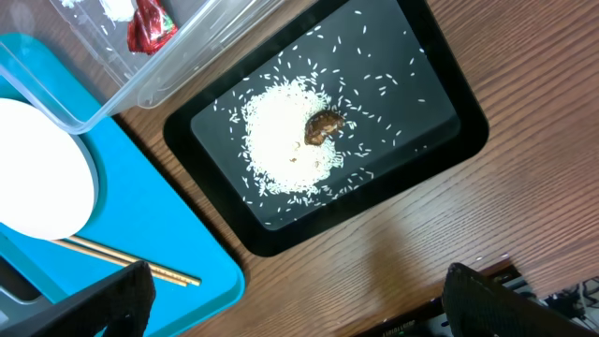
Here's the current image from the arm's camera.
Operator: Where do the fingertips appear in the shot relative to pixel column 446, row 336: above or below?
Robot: In the shot, the fingertips are above pixel column 446, row 336.
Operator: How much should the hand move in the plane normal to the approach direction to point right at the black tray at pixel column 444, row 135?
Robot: To center the black tray at pixel column 444, row 135 on the tool axis, the gripper moves 15 cm right and 3 cm down.
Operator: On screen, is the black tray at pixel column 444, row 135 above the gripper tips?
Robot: Yes.
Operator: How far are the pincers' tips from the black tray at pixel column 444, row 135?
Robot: The fingertips are 27 cm from the black tray at pixel column 444, row 135.
